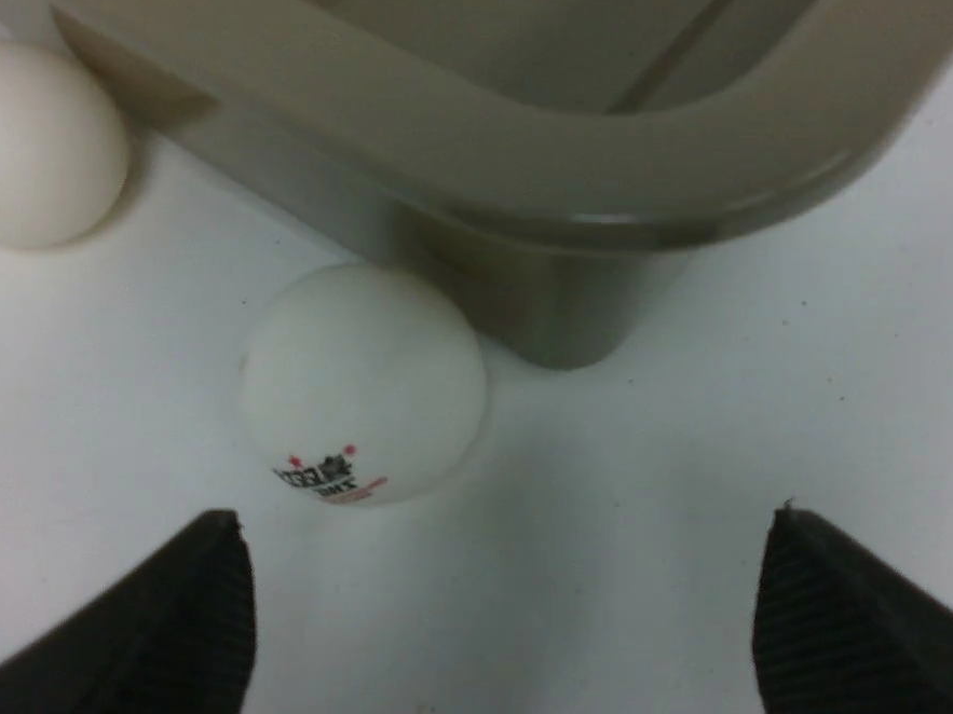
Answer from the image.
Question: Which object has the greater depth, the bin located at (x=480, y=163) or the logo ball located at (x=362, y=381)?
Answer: the logo ball

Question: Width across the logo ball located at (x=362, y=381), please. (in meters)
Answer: 0.040 m

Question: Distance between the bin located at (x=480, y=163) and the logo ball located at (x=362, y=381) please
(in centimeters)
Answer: 5.9 cm

